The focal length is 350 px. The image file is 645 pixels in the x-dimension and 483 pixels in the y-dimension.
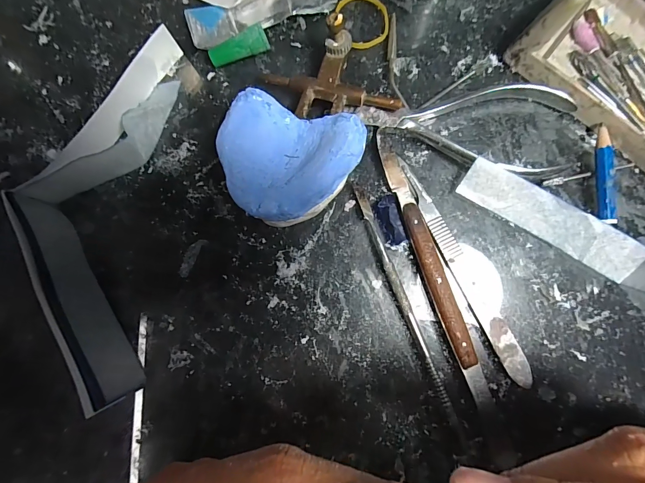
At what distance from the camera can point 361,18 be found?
0.667ft

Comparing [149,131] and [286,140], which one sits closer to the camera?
[286,140]

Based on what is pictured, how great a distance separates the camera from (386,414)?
6.96 inches

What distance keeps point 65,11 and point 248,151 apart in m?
0.161

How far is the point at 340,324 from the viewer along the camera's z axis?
18.3 cm

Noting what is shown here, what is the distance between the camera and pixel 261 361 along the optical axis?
18.4cm

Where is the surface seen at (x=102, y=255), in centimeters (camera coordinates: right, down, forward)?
(-12.0, 0.8, 19.3)

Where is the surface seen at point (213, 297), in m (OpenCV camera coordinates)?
(-0.058, 0.030, 0.188)

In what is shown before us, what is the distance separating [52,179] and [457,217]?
210 mm

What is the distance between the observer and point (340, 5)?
0.653ft

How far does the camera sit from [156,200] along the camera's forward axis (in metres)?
0.196

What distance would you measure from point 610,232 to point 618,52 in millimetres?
92

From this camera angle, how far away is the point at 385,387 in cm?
17.9

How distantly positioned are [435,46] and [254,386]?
20.8 centimetres

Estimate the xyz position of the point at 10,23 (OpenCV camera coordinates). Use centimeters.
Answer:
(-18.6, -13.0, 21.1)

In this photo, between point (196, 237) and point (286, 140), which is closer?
point (286, 140)

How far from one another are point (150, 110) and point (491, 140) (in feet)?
0.603

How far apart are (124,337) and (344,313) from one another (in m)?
0.117

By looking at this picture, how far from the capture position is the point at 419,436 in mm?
174

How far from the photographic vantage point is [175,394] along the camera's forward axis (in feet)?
0.598
